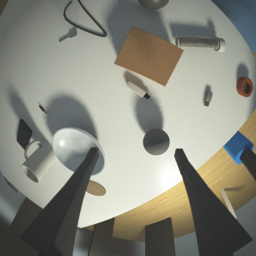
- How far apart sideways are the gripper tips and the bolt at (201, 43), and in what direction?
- 11.8 cm right
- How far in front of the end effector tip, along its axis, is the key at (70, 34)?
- 12.6 cm
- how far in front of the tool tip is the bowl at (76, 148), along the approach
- 12.6 cm
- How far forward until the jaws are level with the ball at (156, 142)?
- 7.2 cm
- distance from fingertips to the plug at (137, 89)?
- 12.5 cm
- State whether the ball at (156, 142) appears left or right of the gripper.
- right
